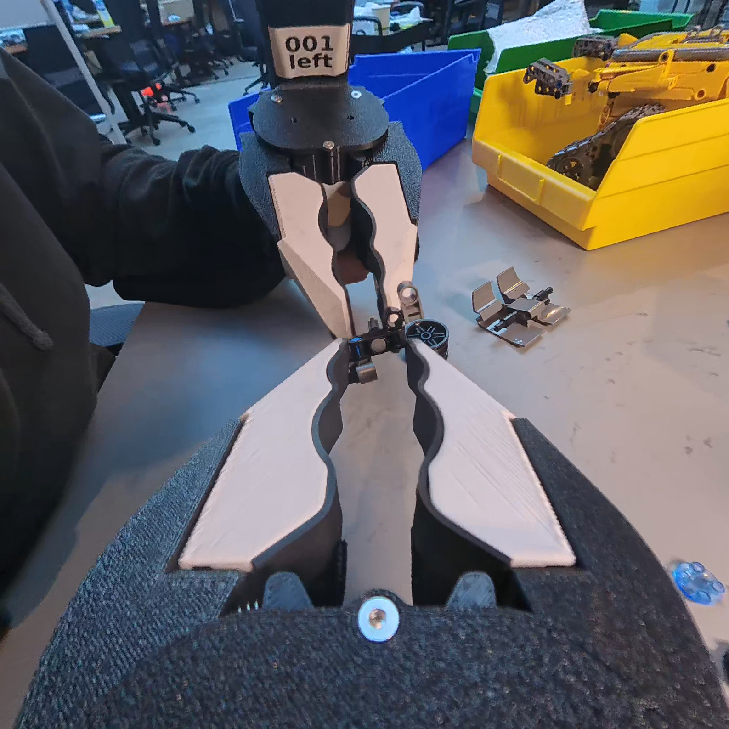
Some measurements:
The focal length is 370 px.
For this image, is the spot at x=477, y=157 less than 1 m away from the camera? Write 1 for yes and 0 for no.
1

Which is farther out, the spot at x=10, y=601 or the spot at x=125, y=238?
spot at x=125, y=238

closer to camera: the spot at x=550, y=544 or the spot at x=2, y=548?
spot at x=550, y=544

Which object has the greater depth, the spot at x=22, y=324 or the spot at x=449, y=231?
spot at x=449, y=231

